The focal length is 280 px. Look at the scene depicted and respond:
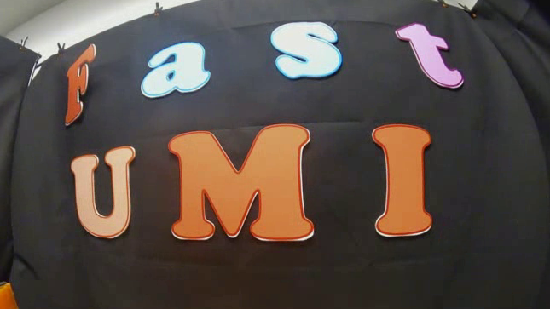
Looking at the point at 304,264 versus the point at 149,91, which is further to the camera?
the point at 149,91

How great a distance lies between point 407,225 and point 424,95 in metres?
0.43

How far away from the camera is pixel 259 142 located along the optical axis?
72.2 cm

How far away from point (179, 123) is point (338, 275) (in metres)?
0.64

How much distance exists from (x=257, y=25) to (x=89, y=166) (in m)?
0.76

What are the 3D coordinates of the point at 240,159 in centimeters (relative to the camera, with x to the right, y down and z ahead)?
(-9.0, 1.5, 71.5)

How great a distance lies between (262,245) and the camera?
662 mm

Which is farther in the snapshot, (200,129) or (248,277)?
(200,129)

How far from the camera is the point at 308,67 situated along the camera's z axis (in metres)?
0.78

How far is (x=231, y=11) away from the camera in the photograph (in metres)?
0.85

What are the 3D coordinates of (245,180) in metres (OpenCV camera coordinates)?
(-0.076, 0.074, 0.700)

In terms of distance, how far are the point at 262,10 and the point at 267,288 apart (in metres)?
1.00

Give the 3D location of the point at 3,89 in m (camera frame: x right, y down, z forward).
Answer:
(-0.999, -0.391, 0.651)

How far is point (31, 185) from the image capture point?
0.67m

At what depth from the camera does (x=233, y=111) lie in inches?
29.58

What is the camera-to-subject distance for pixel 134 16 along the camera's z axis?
927 mm

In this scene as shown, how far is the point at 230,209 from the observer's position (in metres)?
0.68

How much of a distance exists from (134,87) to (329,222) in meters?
0.75

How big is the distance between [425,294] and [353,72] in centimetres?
74.8

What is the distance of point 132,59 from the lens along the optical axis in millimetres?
827
